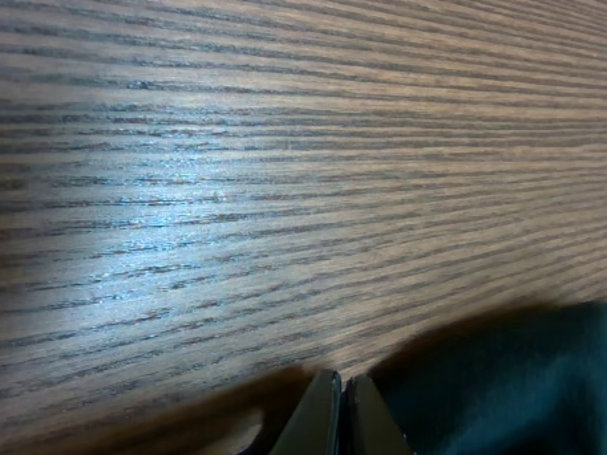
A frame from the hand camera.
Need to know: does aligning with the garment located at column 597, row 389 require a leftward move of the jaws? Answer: No.
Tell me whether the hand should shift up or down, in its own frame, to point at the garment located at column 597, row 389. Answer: The gripper should go down.
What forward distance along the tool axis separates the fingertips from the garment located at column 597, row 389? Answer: Close to 41mm.
